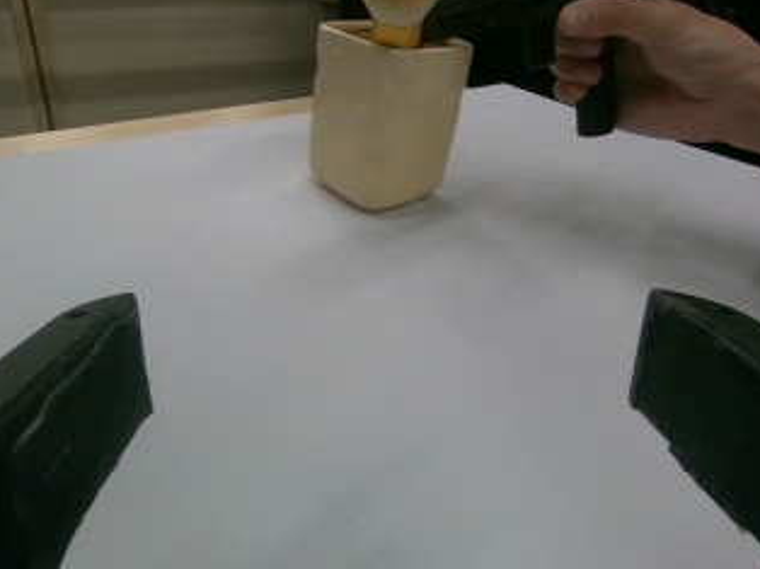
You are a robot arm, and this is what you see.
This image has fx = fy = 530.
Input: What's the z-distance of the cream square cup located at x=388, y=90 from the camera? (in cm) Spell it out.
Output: thirty-one centimetres
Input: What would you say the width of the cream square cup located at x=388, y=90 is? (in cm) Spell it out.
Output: ten centimetres
